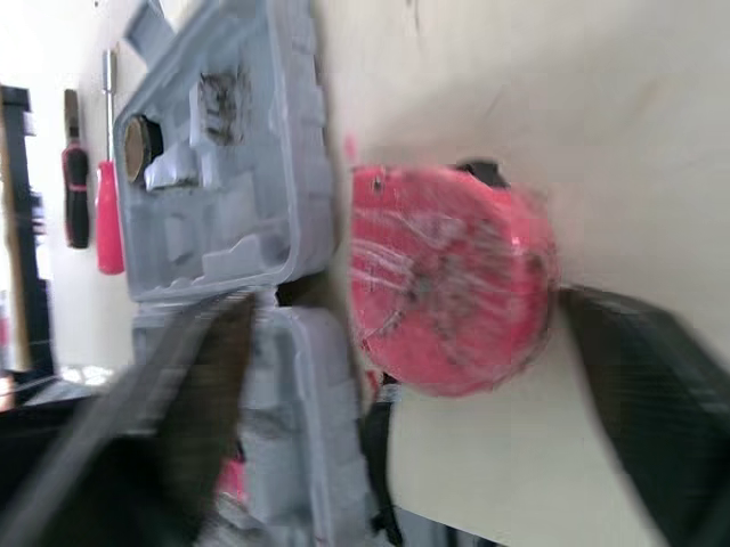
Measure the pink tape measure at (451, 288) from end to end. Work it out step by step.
True span ≈ 5.2 cm
Endpoints: (447, 396), (457, 170)
Span in the image = √((457 - 447)² + (396 - 170)²) = 226 px
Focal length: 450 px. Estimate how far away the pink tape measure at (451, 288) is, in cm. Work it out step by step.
Distance = focal length · true span / span in the image = 450 · 5.2 / 226 = 10.4 cm
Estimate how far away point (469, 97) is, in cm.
11.0
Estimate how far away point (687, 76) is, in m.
0.077
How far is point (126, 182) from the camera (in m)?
0.283
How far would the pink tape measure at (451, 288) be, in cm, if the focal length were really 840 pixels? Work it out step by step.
Distance = focal length · true span / span in the image = 840 · 5.2 / 226 = 19.3 cm
